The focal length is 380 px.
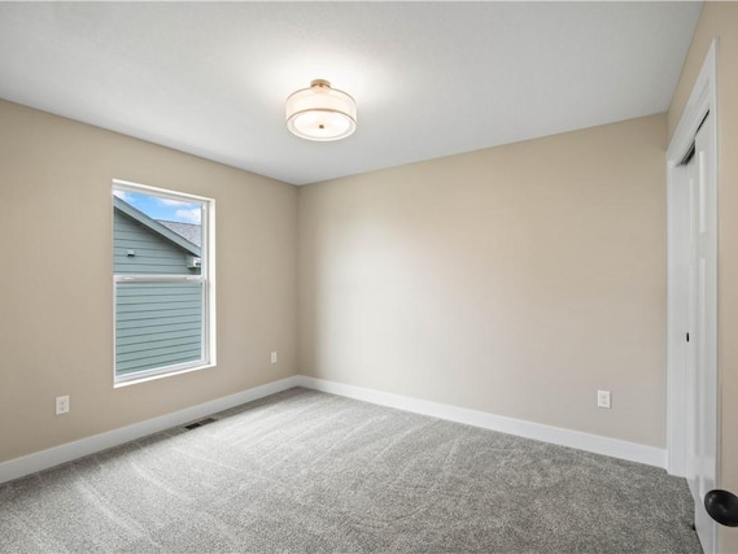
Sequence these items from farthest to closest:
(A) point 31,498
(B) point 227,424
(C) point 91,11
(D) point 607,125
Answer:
1. (B) point 227,424
2. (D) point 607,125
3. (A) point 31,498
4. (C) point 91,11

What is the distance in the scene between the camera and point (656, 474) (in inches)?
101

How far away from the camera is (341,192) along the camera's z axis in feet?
14.4

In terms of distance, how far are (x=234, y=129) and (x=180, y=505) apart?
263 cm

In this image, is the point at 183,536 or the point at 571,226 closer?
the point at 183,536

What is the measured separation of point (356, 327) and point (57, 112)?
3.14 meters

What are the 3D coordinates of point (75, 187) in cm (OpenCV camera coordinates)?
(-219, -67, 281)

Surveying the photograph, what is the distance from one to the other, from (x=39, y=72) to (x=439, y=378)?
12.1ft

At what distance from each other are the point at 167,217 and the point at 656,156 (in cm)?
403

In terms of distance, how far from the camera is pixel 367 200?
13.7 ft

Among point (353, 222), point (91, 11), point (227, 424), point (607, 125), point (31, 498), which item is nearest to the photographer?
point (91, 11)

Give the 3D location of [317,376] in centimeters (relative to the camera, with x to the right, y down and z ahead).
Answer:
(-63, 121, 458)

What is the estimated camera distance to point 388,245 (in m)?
4.04

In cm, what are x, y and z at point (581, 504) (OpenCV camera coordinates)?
(127, 136, 225)

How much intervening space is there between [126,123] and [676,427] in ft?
14.8

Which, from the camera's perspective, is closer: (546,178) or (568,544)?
(568,544)

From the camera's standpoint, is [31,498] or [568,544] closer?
[568,544]

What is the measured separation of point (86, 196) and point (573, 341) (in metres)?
3.96

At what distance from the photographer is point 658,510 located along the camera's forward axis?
2181 mm

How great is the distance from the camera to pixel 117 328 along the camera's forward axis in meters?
3.12

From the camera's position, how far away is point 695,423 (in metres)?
2.01

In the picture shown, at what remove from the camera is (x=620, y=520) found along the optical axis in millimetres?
2092

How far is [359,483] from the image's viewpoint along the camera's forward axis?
248 cm
